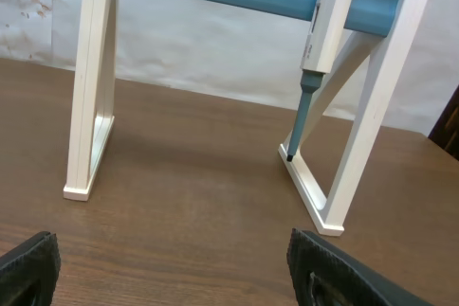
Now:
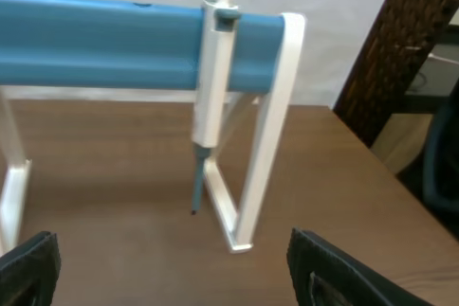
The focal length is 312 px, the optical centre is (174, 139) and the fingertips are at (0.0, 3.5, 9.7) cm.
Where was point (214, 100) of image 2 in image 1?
[335, 21]
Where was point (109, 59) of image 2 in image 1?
out of view
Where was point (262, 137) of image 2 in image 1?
[371, 92]
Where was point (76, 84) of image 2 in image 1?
out of view
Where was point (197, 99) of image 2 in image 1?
[315, 22]
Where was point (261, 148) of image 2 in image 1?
[369, 105]
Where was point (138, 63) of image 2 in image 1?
out of view
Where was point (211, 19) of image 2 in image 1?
out of view
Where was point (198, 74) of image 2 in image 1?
out of view
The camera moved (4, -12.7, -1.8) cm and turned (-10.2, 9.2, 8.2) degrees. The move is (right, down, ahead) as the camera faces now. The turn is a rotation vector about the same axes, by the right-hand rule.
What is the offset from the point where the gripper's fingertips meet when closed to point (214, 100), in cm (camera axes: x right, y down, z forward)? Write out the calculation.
Same point in image 1: (335, 21)
Lens distortion: small
Corrected for the turn = (335, 21) rotated by (10.2, -9.2, -8.2) degrees = (265, -57)
Shift in y = -57 − 100 = -157 px
Pixels from centre = -57 − 139 = -196 px
Depth = (focal length × move down − pixels from centre × move ahead) ÷ shift = (312 × (-12.7) − (-196) × (-1.8)) ÷ (-157) = (-3962.4 − 352.8) ÷ (-157) = -4315.2 ÷ (-157) = 27.5 cm
Right of the camera = (x − centre x) × depth ÷ focal length = (214 − 174) × 27.5 ÷ 312 = 3.5 cm
Down from the camera = (y − centre y) × depth ÷ focal length = (100 − 139) × 27.5 ÷ 312 = -3.4 cm
From the fingertips = (right, down, depth) − fingertips = (3.5, -3.4, 27.5) − (0.0, 3.5, 9.7) = (3.5, -6.9, 17.8) cm
Between the fingers? no
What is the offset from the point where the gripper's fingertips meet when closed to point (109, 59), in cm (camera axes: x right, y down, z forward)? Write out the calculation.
Same point in image 1: out of view, so can't triangulate
Estimated depth ≈ 26.3 cm
Right of the camera = (x − centre x) × depth ÷ focal length = (109 − 174) × 26.3 ÷ 312 = -5.5 cm
Down from the camera = (y − centre y) × depth ÷ focal length = (59 − 139) × 26.3 ÷ 312 = -6.7 cm
From the fingertips = (right, down, depth) − fingertips = (-5.5, -6.7, 26.3) − (0.0, 3.5, 9.7) = (-5.5, -10.2, 16.6) cm
Between the fingers? no
